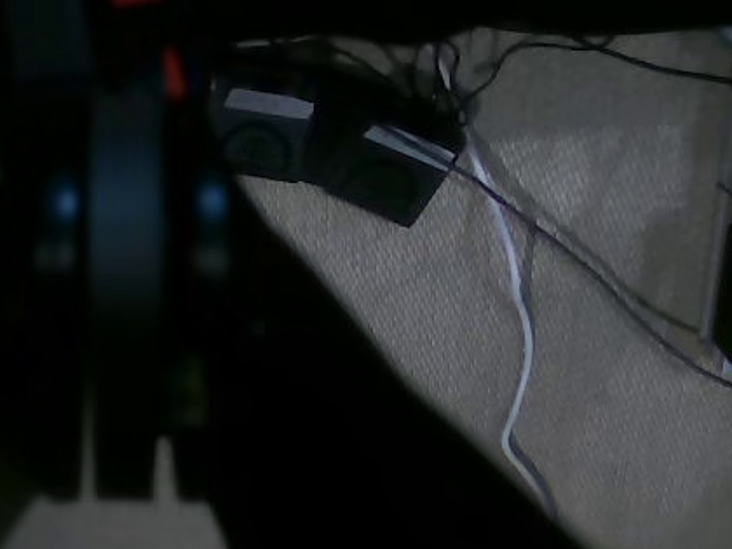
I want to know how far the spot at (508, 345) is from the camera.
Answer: about 109.5cm
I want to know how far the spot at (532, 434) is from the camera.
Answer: about 114.9cm
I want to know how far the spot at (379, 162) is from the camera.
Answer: about 93.6cm
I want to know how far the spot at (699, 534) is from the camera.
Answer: about 121.4cm
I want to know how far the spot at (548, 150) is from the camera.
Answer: about 100.3cm
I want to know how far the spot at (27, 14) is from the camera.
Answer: about 12.7cm
